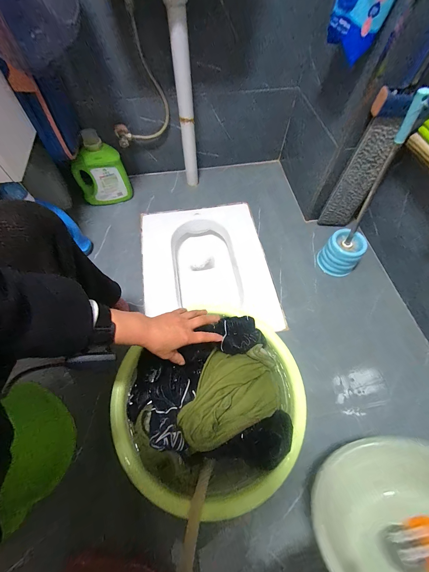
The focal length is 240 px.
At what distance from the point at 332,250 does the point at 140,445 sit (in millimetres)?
742

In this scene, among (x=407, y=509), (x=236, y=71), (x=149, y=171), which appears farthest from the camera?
(x=149, y=171)

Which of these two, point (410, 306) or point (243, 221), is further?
point (243, 221)

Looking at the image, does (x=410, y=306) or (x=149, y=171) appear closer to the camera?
(x=410, y=306)

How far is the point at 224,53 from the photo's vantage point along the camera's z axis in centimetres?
77.8

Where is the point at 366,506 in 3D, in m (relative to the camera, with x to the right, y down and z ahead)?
(0.282, 0.409, 0.452)

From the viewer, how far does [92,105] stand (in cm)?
82.8

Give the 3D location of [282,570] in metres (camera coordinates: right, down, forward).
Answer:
(0.135, 0.564, 0.483)

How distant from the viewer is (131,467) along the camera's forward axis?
45.9cm

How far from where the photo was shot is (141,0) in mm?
586

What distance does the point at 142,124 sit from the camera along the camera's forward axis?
91.8cm

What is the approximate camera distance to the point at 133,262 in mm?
894

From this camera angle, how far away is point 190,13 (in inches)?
24.76

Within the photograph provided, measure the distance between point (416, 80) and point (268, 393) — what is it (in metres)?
0.777

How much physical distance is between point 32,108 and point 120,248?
1.441 ft

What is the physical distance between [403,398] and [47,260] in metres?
0.845

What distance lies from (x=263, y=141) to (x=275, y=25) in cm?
35.6

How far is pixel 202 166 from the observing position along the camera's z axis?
109.4 centimetres

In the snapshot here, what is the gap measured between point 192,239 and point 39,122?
58.8 centimetres

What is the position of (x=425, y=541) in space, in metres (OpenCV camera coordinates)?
(0.346, 0.419, 0.400)

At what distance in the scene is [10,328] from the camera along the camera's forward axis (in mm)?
267

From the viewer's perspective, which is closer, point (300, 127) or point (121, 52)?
point (121, 52)

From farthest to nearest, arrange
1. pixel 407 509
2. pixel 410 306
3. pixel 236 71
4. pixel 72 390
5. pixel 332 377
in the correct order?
pixel 236 71, pixel 410 306, pixel 332 377, pixel 72 390, pixel 407 509
